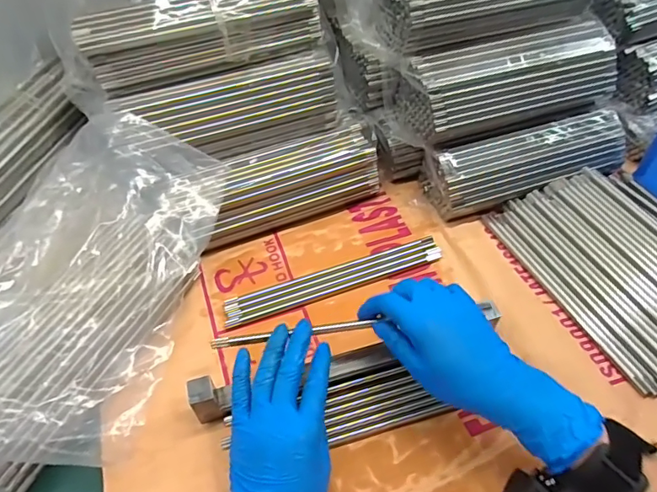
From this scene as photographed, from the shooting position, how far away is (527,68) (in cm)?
51.7

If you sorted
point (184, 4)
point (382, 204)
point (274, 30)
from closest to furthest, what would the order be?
1. point (184, 4)
2. point (274, 30)
3. point (382, 204)

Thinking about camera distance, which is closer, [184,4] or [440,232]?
[184,4]

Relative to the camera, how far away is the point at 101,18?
0.431 metres

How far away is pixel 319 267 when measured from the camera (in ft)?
1.686

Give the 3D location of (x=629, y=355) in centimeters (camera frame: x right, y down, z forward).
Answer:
(27.7, 10.0, 43.8)

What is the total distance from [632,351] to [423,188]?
0.903ft

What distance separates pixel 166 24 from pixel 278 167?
168mm

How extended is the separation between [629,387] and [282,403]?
1.027ft

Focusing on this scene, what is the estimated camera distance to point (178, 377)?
42.5cm

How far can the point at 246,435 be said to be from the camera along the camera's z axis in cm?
34.6

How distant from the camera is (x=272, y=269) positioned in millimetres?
508

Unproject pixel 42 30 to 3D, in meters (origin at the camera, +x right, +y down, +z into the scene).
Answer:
(-0.294, -0.221, 0.489)

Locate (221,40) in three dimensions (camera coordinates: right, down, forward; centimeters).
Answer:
(-10.3, -19.6, 45.6)

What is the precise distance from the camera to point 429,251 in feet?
1.707

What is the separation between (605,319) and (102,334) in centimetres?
46.3

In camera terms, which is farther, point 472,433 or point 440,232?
point 440,232

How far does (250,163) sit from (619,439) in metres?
0.399

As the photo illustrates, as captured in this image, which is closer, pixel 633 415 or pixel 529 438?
pixel 529 438

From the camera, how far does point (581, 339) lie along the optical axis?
1.485 ft

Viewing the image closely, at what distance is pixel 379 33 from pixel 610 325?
0.390 metres

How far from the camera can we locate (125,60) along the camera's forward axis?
0.462 meters

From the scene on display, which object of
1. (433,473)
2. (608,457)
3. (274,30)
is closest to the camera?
(608,457)
